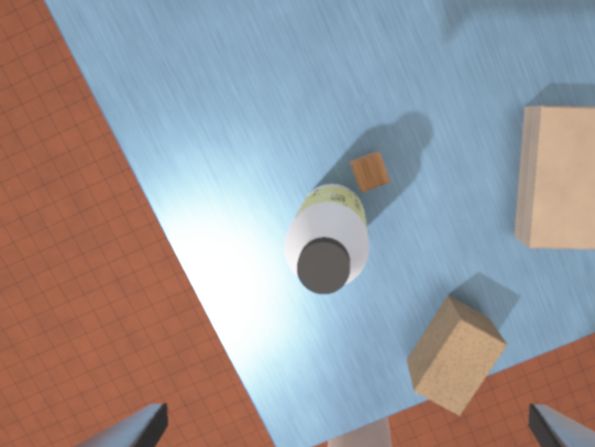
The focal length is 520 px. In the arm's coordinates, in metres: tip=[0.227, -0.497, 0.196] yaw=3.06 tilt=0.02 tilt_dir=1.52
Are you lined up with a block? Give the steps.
Block: at (370, 172)
Where the gripper would land: (348, 273)
Offset right in the picture: about 0.016 m
Offset up in the picture: about 0.042 m
Picture right, in the arm's axes = (cos(yaw), sin(yaw)) = (cos(3.06), sin(3.06)) = (-0.997, 0.082)
Picture up, in the arm's axes = (-sin(yaw), cos(yaw)) = (-0.082, -0.997)
Move = offset right * picture right + offset up * picture up = 0.016 * (-0.997, 0.082) + 0.042 * (-0.082, -0.997) = (-0.019, -0.041) m
Goal = tip + move = (0.227, -0.497) + (-0.019, -0.041) = (0.208, -0.538) m
Length of the move = sqrt((-0.019)^2 + (-0.041)^2) = 0.045 m
Lined up (within 0.02 m)? 0.045 >= 0.02, so no
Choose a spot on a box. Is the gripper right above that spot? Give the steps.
Box: at (454, 355)
Where the gripper would land: (348, 273)
Offset right in the picture: about 0.082 m
Offset up in the picture: about -0.096 m
Picture right, in the arm's axes = (cos(yaw), sin(yaw)) = (cos(3.06), sin(3.06)) = (-0.997, 0.082)
Picture up, in the arm's axes = (-sin(yaw), cos(yaw)) = (-0.082, -0.997)
Move = offset right * picture right + offset up * picture up = 0.082 * (-0.997, 0.082) + (-0.096) * (-0.082, -0.997) = (-0.074, 0.102) m
Goal = tip + move = (0.227, -0.497) + (-0.074, 0.102) = (0.153, -0.395) m
Length of the move = sqrt((-0.074)^2 + 0.102^2) = 0.126 m
Lined up (within 0.02 m)? 0.126 >= 0.02, so no
